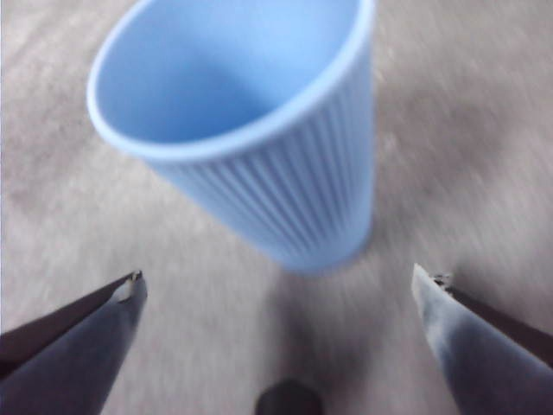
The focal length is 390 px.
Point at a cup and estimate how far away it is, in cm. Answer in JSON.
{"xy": [260, 147], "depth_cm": 8.0}
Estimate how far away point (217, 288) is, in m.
0.19
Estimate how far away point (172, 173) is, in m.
0.09
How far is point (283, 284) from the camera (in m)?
0.18
